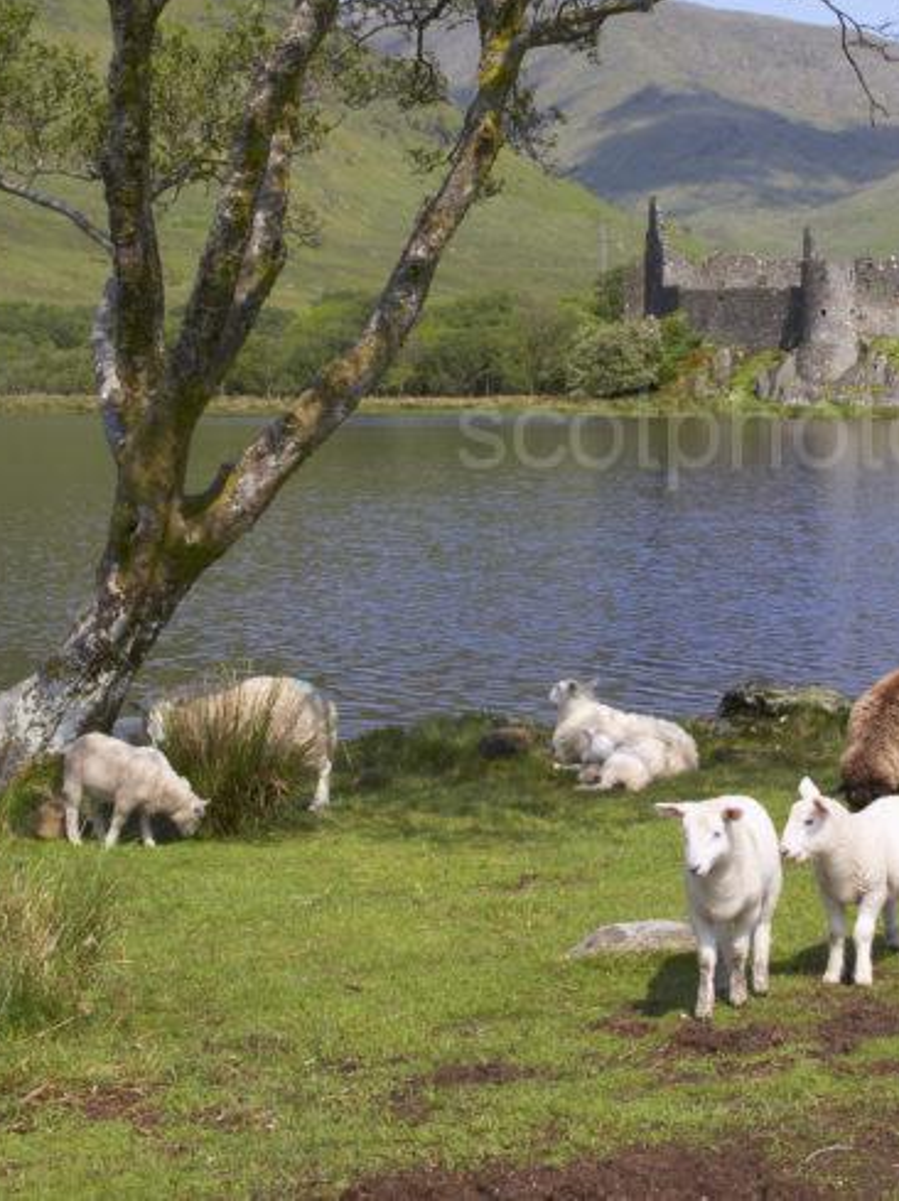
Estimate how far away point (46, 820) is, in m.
12.73
